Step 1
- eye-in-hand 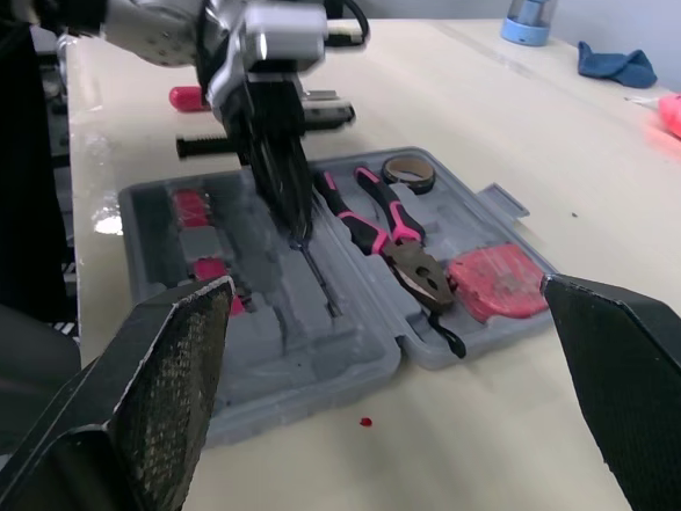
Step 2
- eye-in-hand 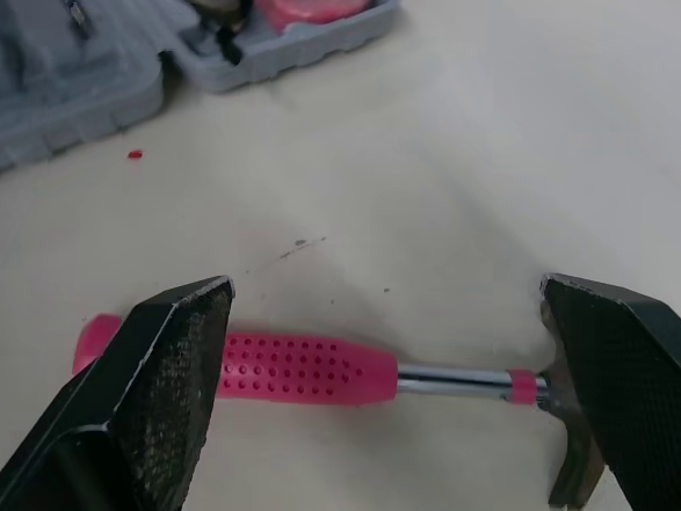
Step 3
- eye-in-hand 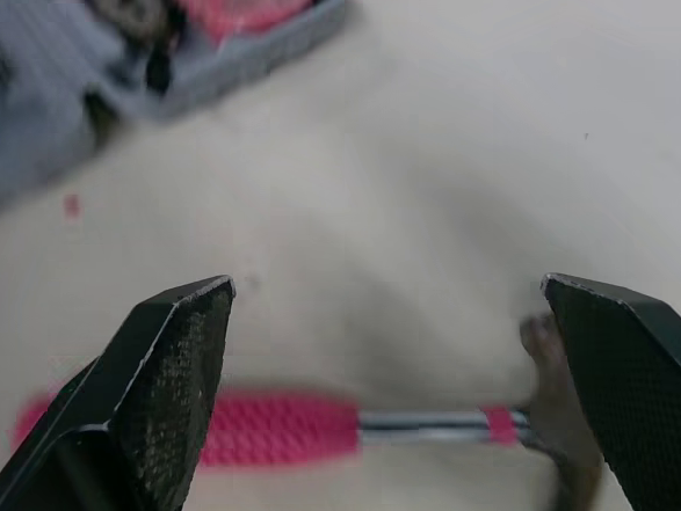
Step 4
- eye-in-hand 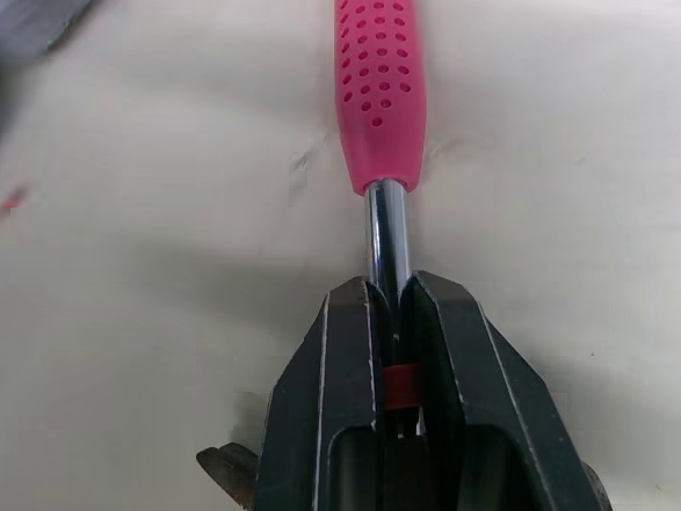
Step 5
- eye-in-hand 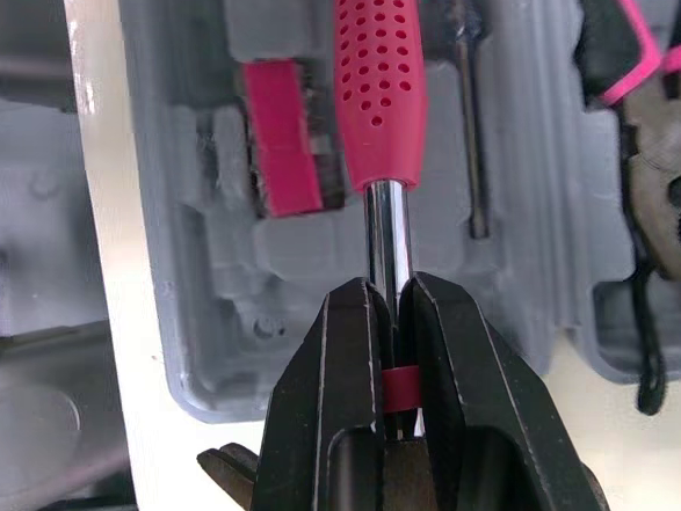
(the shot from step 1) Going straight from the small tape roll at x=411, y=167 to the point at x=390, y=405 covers 21 centimeters.
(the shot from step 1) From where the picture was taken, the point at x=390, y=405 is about 22 centimeters away.
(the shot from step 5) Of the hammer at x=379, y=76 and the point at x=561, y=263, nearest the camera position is the hammer at x=379, y=76.
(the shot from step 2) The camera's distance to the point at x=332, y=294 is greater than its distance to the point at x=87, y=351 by 3 centimeters.
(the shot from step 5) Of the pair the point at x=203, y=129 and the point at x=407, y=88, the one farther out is the point at x=203, y=129.
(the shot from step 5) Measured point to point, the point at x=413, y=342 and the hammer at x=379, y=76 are 6 centimeters apart.
